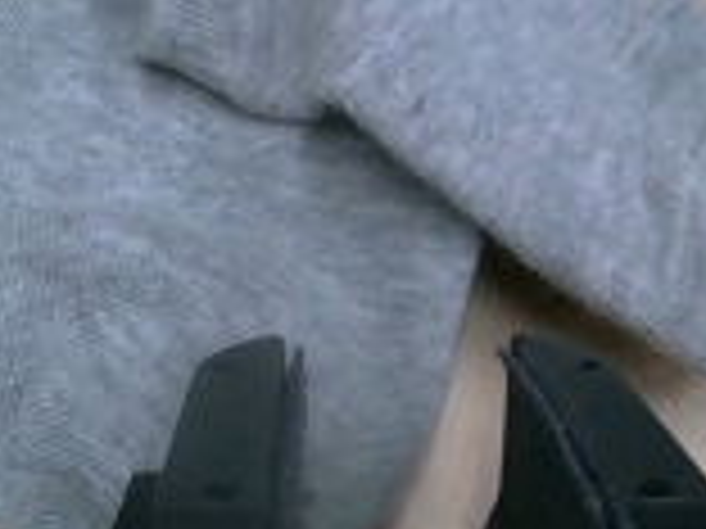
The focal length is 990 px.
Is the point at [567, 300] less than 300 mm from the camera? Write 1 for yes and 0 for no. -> 1
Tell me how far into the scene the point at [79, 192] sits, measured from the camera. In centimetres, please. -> It's 11.1 cm away.
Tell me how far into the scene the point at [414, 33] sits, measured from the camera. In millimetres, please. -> I'd estimate 136 mm.
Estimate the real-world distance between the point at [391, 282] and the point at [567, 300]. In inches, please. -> They're about 1.3 in apart.
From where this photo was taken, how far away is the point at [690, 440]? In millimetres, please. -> It's roughly 126 mm from the lens.
